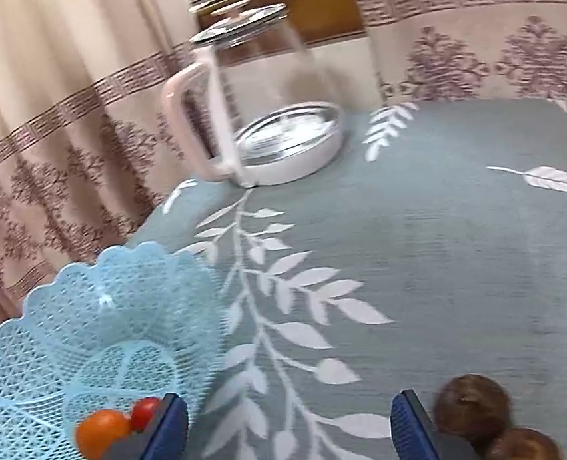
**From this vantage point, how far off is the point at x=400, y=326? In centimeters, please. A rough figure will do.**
25 cm

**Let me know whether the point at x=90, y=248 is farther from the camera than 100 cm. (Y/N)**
N

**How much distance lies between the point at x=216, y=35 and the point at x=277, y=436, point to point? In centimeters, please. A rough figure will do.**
37 cm

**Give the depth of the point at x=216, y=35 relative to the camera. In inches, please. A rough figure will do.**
15 in

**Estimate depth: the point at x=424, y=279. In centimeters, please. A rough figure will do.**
28 cm

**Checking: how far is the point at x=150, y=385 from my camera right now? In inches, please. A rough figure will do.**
11 in

